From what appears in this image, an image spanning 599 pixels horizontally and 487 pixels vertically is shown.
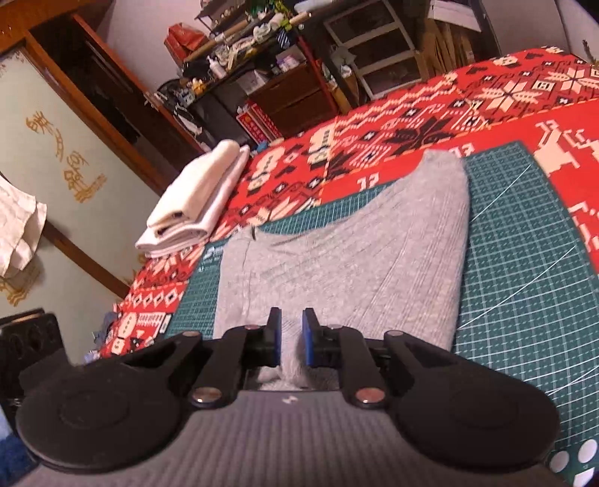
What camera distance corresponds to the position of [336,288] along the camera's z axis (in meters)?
0.22

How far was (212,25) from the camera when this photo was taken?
168.9 centimetres

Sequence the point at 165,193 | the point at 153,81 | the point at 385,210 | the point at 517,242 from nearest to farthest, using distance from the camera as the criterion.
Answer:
the point at 517,242, the point at 385,210, the point at 165,193, the point at 153,81

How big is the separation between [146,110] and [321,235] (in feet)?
9.37

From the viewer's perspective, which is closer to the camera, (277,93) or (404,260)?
(404,260)

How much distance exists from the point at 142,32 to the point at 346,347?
2870 millimetres

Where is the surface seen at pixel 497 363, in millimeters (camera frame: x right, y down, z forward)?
(124, 69, 120)

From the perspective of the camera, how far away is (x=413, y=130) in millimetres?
321

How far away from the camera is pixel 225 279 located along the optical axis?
0.32m

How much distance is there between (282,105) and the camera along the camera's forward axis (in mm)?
1796

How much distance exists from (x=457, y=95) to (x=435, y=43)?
137.5 centimetres

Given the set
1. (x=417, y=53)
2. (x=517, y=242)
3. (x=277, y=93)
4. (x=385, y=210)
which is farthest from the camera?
(x=277, y=93)

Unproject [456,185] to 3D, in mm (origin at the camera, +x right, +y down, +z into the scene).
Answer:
(141, -52, 202)

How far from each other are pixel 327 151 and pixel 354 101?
137.2cm

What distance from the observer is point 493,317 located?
0.14 meters

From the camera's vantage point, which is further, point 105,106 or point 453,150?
point 105,106

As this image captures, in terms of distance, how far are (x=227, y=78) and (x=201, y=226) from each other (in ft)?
6.08

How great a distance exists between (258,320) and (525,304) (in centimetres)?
22.2

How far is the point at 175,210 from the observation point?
17.83 inches

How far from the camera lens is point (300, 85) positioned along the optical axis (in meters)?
1.62

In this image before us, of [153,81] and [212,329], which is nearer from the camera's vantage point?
[212,329]

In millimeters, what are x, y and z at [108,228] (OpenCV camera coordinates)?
(-1202, -121, 1564)

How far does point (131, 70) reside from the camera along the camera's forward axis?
198.6cm
